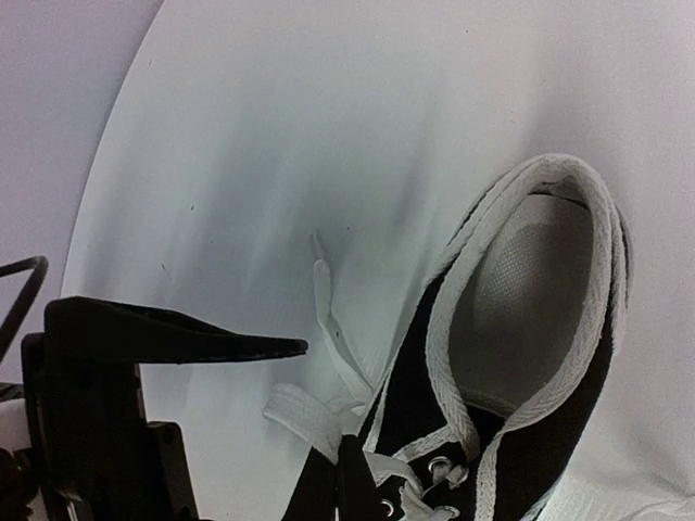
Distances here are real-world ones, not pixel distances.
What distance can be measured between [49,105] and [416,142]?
0.550m

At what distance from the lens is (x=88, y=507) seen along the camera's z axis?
0.301 feet

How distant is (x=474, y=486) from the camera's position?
0.309 feet

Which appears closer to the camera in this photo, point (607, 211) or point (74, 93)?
point (607, 211)

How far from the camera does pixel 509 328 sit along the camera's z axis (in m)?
0.152

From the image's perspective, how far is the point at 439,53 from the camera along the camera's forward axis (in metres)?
0.195

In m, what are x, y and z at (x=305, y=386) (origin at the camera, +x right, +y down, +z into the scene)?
(-0.020, 0.074, 0.212)

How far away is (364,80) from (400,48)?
0.032m

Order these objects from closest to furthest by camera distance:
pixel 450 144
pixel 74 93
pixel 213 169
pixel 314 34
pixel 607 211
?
1. pixel 607 211
2. pixel 450 144
3. pixel 314 34
4. pixel 213 169
5. pixel 74 93

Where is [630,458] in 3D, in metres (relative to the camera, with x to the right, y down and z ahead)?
(0.129, 0.088, 0.115)

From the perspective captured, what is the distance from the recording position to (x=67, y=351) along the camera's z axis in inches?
3.83

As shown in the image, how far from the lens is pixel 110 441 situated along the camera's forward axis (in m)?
0.108

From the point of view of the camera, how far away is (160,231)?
32.5 cm

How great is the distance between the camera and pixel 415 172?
19.4 cm

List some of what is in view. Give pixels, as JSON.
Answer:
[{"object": "white lace", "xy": [298, 415]}]

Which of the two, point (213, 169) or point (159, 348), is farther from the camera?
point (213, 169)

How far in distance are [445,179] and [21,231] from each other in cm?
58.8

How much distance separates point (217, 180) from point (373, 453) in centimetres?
23.8
